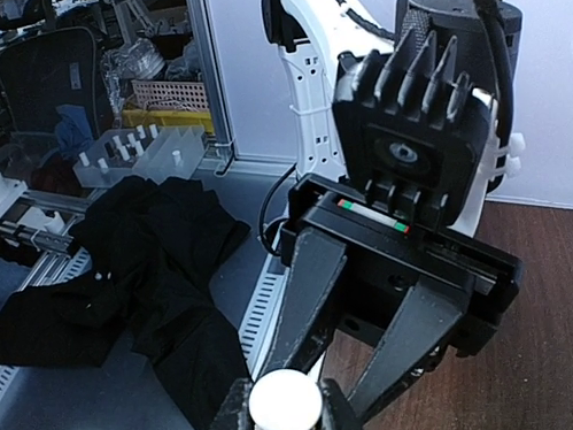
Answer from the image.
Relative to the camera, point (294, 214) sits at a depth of 16.6 cm.
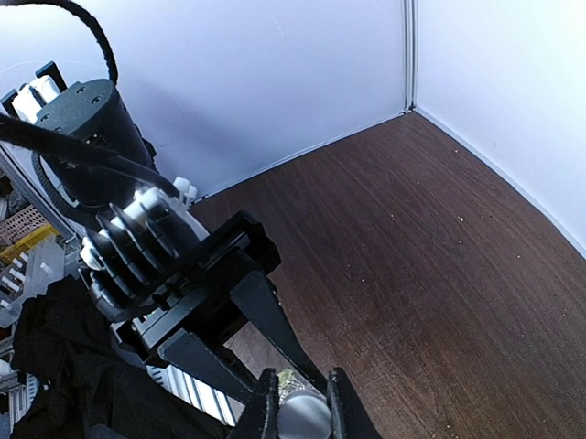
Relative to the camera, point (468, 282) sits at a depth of 47.3 cm.
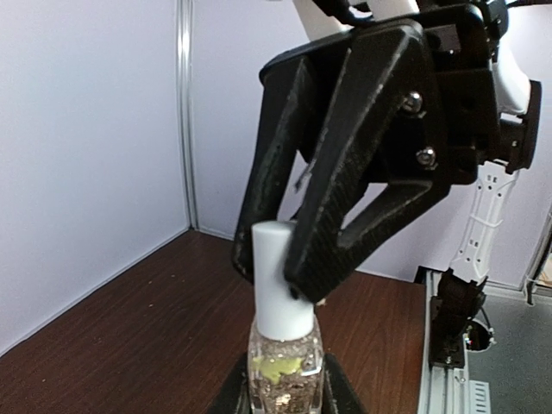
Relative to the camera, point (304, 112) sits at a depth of 9.3 cm.
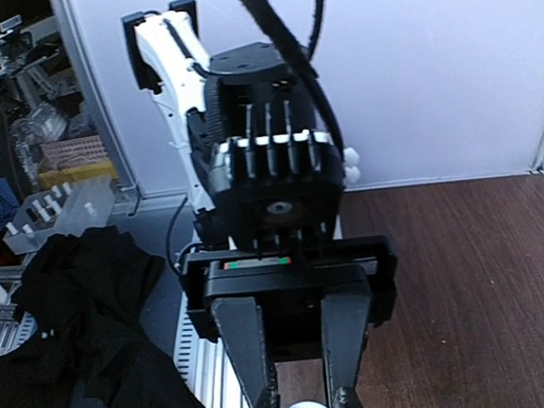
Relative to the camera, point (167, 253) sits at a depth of 66.7 cm.
